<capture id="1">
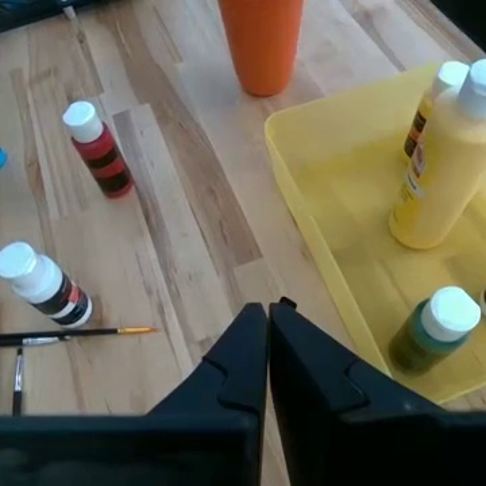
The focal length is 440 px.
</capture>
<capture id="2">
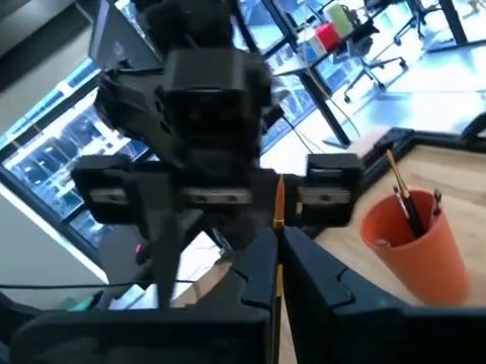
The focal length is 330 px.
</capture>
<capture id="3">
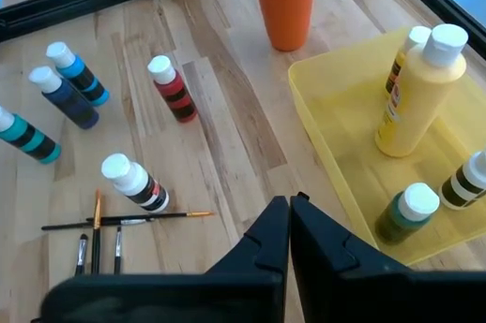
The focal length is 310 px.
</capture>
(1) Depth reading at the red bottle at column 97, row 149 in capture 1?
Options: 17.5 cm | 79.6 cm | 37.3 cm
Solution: 37.3 cm
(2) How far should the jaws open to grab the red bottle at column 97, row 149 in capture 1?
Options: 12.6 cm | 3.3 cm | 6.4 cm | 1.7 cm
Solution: 3.3 cm
